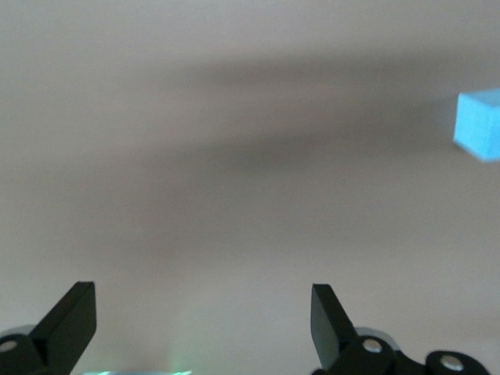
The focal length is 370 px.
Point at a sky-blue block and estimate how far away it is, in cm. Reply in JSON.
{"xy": [491, 129], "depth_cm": 39.0}
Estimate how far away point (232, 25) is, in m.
0.401
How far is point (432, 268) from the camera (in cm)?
52.5
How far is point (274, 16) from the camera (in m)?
0.396
